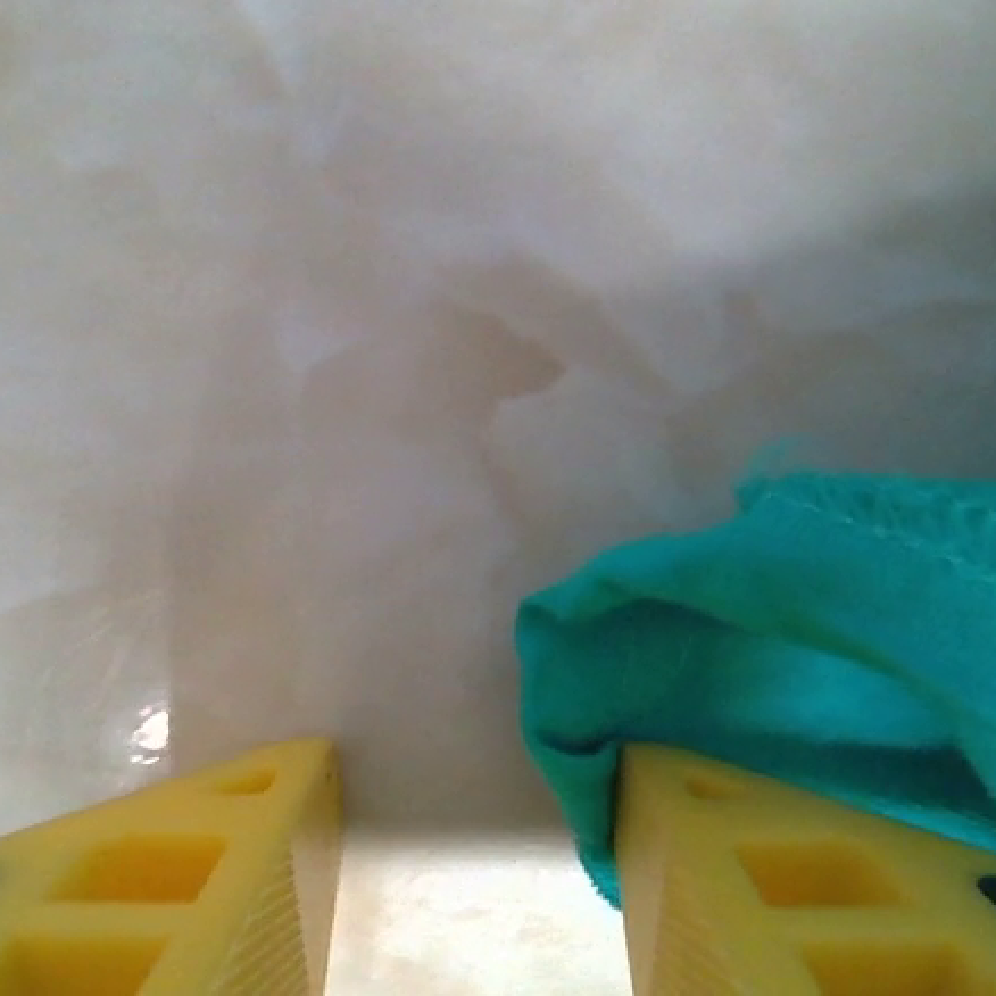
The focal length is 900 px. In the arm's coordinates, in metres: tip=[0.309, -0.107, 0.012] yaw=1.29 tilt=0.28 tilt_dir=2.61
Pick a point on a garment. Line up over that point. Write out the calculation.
Garment: at (976, 660)
Spot straight below the gripper: (480, 779)
Gap right in the image ≈ 0.039 m
Gap up in the image ≈ 0.022 m
Image right, in the arm's axes = (cos(yaw), sin(yaw)) = (cos(1.29), sin(1.29)) = (0.277, 0.961)
Image up, in the arm's axes = (-sin(yaw), cos(yaw)) = (-0.961, 0.277)
Move = gap right × image right + gap up × image up = 0.039 × (0.277, 0.961) + 0.022 × (-0.961, 0.277) = (-0.010, 0.044) m
Goal = tip + move = (0.309, -0.107) + (-0.010, 0.044) = (0.299, -0.063) m
Length of the move = √((-0.010)² + 0.044²) = 0.045 m
Lined up before moving (within 0.02 m)? 0.045 ≥ 0.02, so no
